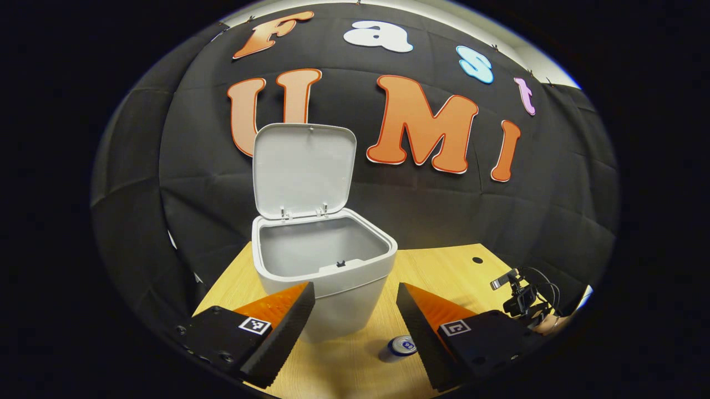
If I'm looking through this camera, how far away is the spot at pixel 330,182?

0.368 m.

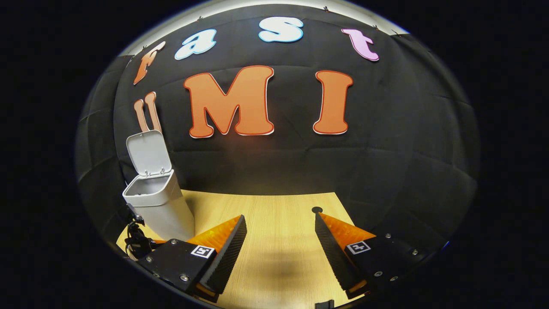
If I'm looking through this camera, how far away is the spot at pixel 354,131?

0.526 m.

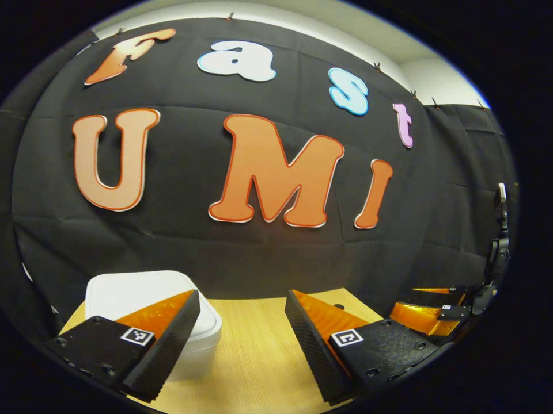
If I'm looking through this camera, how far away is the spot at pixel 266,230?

0.532 m.

